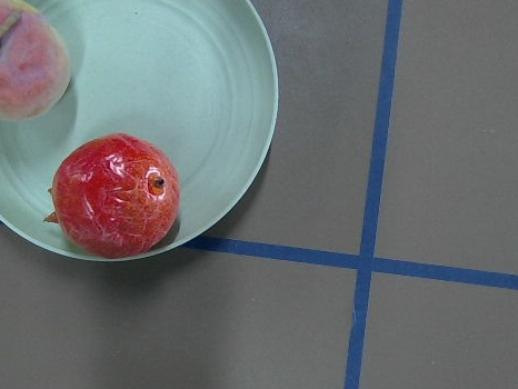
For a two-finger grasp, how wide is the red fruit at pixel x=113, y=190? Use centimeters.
7.8 centimeters
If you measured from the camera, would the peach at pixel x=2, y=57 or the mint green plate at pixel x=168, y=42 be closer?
the peach
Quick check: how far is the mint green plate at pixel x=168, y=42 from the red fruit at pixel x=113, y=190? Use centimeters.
14.1 centimeters
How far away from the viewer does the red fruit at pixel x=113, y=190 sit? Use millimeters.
304 millimeters
